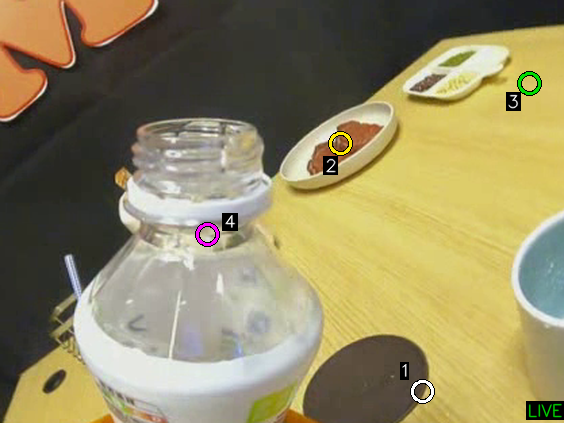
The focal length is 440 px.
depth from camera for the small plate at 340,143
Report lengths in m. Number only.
0.658
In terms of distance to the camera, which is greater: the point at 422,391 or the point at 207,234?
point at 422,391
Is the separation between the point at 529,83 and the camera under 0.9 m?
yes
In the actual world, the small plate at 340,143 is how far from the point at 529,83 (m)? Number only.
0.302
